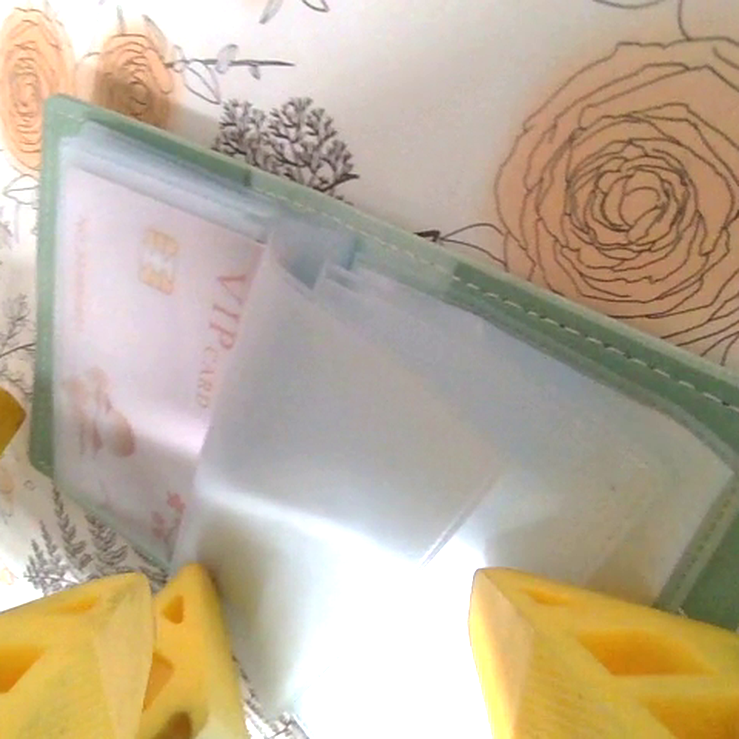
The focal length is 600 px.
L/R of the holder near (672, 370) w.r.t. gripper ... Right
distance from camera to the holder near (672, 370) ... 7.7cm
